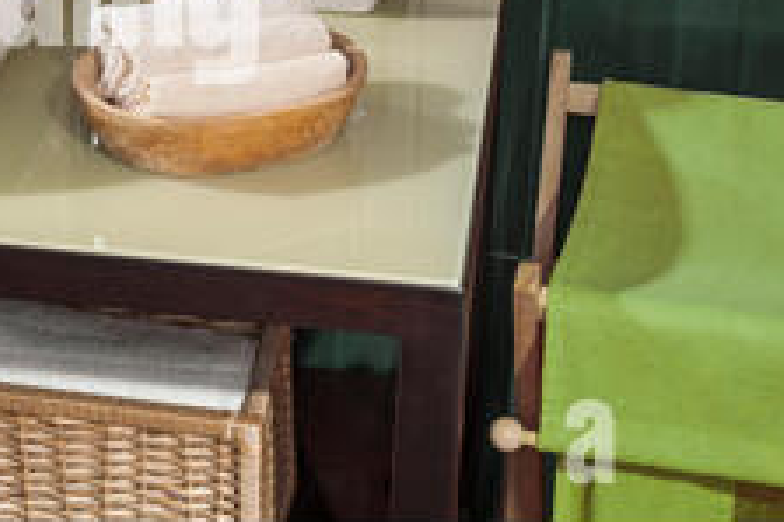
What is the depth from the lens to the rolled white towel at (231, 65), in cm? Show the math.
Edges: (100, 85), (339, 51)
Real size across the view ~ 18.2 cm
Size in pixels = sqrt((339 - 100)**2 + (85 - 51)**2) = 241 px
Focal length ~ 2180 px
Distance from the camera = focal length * real size / size in pixels = 2180 * 18.2 / 241 = 164.6 cm
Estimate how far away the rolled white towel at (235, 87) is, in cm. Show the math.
Edges: (120, 104), (348, 74)
Real size across the view ~ 16.9 cm
Size in pixels = sqrt((348 - 120)**2 + (104 - 74)**2) = 230 px
Distance from the camera = focal length * real size / size in pixels = 2180 * 16.9 / 230 = 160.2 cm
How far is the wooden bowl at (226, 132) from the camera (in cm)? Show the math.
Edges: (75, 104), (365, 85)
Real size across the view ~ 21.6 cm
Size in pixels = sqrt((365 - 75)**2 + (104 - 85)**2) = 291 px
Distance from the camera = focal length * real size / size in pixels = 2180 * 21.6 / 291 = 161.8 cm
